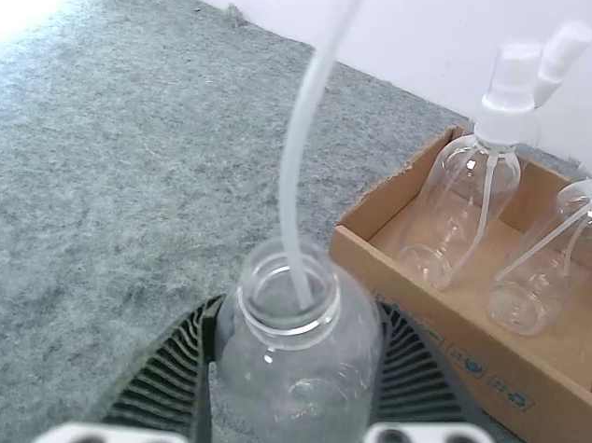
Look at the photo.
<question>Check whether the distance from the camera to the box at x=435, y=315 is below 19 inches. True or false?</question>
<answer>true</answer>
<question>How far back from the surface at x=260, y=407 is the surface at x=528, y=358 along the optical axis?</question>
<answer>The gap is 2.6 inches.</answer>
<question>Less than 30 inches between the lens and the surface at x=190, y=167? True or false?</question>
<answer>true</answer>
